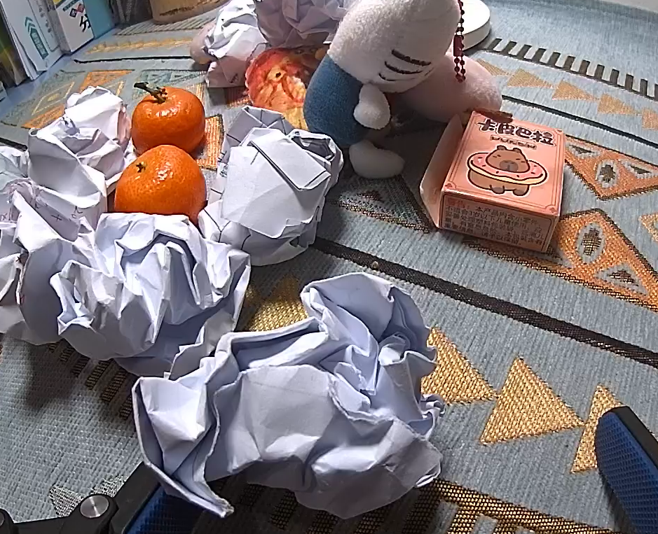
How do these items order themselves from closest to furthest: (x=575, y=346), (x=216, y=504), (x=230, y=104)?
(x=216, y=504), (x=575, y=346), (x=230, y=104)

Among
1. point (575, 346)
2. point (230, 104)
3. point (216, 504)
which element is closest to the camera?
point (216, 504)

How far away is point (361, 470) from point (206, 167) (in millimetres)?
155

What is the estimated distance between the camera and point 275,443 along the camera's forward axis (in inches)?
2.90

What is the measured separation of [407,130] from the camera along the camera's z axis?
0.588ft

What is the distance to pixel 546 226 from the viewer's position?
126 millimetres

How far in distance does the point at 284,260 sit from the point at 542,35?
0.792 ft

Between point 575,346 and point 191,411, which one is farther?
point 575,346

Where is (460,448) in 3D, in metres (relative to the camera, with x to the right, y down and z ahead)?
(0.032, 0.047, 0.100)

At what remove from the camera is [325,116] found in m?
0.16

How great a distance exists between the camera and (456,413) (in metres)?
0.11

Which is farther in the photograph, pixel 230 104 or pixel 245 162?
pixel 230 104

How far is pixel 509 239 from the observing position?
0.14 metres

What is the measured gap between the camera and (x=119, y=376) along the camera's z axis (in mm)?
129

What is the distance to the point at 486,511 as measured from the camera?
8.8cm

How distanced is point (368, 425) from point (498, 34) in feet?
0.89

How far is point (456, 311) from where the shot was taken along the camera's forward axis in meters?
0.13

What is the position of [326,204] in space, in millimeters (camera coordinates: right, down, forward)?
(-1, -24, 162)

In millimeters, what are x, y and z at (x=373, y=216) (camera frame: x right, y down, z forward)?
(16, -18, 155)

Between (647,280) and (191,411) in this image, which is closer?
(191,411)

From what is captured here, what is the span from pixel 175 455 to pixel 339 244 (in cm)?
9.4

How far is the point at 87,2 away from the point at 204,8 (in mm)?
176

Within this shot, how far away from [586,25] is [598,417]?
297 mm
